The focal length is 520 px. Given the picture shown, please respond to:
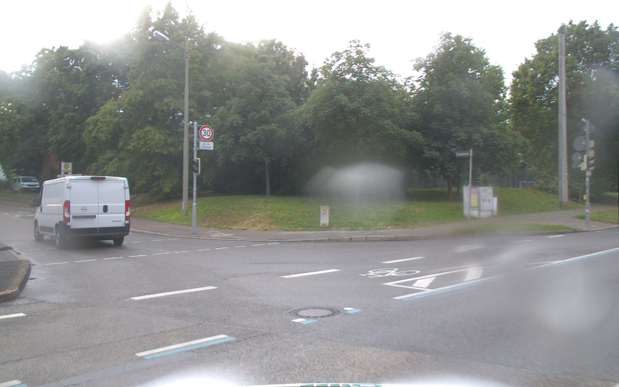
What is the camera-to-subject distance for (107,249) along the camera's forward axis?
53.4ft

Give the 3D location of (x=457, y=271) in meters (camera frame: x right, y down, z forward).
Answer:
(2.84, 1.53, 10.30)

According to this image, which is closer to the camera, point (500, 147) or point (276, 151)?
point (500, 147)

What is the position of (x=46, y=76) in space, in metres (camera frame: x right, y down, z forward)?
(-21.71, -8.75, 42.15)

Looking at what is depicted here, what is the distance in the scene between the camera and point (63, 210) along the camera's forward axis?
15.9 meters

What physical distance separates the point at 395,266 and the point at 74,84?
39.0m

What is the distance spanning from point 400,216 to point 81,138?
32.0 m

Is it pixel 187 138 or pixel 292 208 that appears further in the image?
pixel 187 138

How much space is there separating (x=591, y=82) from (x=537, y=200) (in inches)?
410

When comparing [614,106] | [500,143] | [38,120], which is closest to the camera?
[500,143]

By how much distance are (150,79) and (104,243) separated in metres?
23.3

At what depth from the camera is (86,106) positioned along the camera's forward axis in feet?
139

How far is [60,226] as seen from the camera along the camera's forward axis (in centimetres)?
1651

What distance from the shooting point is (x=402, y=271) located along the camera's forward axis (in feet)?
34.8

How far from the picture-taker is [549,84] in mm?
41576

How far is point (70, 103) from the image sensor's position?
138ft

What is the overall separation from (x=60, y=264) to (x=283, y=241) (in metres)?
7.70

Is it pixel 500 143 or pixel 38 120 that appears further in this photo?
pixel 38 120

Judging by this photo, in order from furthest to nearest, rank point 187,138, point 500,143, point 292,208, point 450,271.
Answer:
point 187,138 > point 500,143 > point 292,208 > point 450,271

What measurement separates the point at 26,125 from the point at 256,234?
3471cm

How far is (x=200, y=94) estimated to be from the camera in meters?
34.8

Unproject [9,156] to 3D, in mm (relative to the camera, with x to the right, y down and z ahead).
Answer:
(-30182, -3201, 51520)

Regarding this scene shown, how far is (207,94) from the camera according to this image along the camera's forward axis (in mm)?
34767
